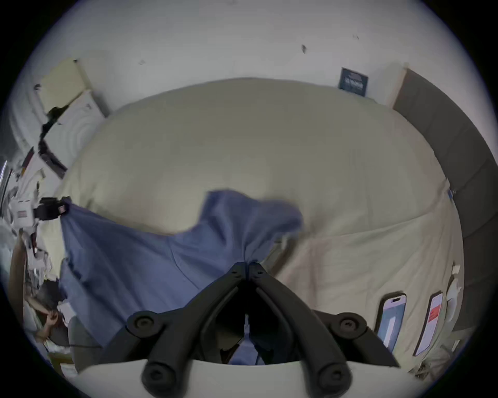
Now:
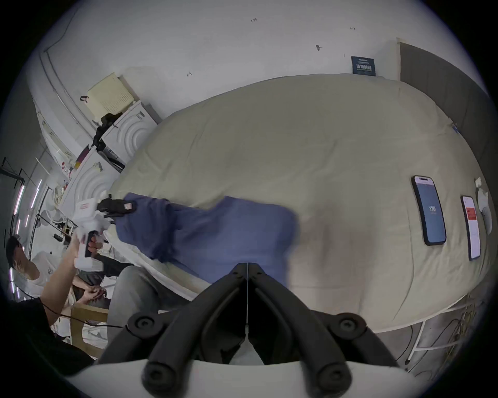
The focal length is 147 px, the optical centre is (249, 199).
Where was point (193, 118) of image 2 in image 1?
[128, 125]
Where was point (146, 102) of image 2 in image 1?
[98, 92]
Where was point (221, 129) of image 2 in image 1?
[139, 161]
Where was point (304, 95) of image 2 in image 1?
[264, 115]
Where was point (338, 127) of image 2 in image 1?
[302, 201]
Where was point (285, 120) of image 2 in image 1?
[218, 167]
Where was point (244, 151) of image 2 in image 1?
[150, 223]
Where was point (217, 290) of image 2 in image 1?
on the gripper
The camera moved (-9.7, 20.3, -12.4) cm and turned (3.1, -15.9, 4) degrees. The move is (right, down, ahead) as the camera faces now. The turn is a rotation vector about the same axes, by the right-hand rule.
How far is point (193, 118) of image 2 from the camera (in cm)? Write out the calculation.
Same point in image 1: (128, 125)
Lens distortion: too large to triangulate
Depth: about 75.8 cm
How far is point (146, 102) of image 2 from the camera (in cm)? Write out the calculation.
Same point in image 1: (98, 92)
Lens distortion: too large to triangulate
Depth: about 112.1 cm
